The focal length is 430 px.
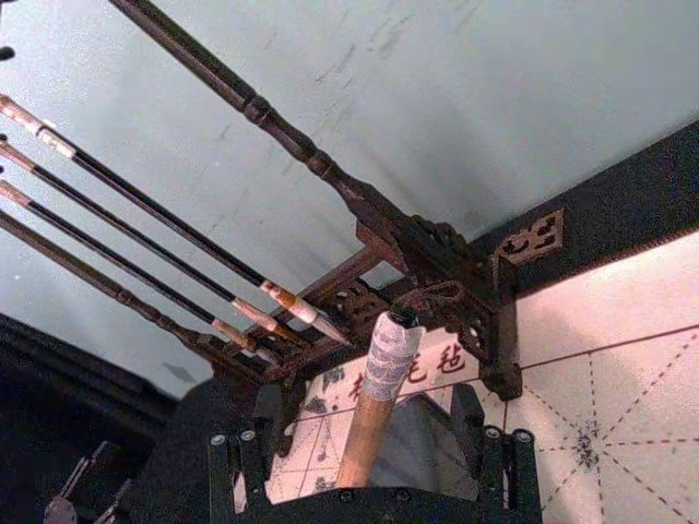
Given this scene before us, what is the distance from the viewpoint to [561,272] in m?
0.272

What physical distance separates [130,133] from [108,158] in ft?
0.180

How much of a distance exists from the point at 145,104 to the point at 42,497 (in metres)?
0.855

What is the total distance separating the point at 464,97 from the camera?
11.52 inches

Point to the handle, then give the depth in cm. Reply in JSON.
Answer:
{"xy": [366, 427], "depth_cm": 15.3}

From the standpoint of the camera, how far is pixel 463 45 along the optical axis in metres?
0.269

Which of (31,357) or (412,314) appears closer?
(412,314)

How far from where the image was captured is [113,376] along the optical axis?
0.931 meters

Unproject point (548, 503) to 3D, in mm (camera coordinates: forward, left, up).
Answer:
(194, -92, -110)

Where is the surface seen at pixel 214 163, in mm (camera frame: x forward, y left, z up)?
(403, 124, 93)

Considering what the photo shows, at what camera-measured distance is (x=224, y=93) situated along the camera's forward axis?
205mm

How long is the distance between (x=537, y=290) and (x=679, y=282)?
0.081 meters

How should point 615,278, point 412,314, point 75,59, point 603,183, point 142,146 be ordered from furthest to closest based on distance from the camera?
point 142,146 > point 75,59 > point 603,183 > point 615,278 > point 412,314

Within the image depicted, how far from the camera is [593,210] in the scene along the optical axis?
0.931 feet

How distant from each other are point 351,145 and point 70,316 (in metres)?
0.708

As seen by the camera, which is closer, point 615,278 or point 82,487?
point 615,278

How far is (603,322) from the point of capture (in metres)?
0.226

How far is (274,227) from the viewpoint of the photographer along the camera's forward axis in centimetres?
44.8
